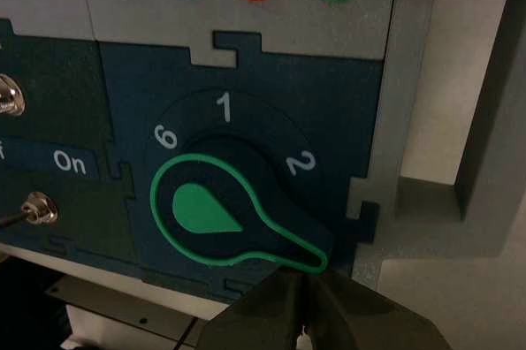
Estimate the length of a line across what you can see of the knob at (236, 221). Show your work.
Actual span: about 4.1 cm
Edge pixels: (193, 259), (279, 185)
Span in the image = sqrt((279 - 193)^2 + (259 - 185)^2) = 113 px
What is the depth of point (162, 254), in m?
0.172
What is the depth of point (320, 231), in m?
0.132
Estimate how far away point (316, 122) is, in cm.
12.3
